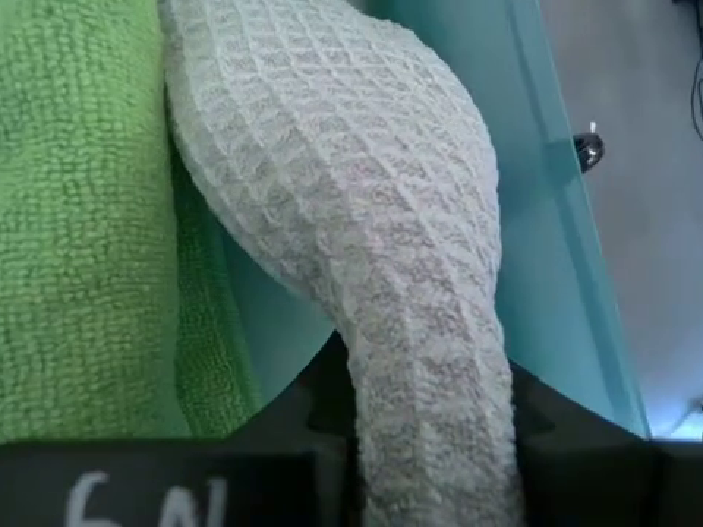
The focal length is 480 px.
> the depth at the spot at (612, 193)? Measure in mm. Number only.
1650
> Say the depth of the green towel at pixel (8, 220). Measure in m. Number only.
0.079
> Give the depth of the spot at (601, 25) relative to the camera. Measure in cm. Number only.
169.5
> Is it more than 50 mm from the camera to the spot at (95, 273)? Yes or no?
Yes.
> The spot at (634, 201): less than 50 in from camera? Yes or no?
No.
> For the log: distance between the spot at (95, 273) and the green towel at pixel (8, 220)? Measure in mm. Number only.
16
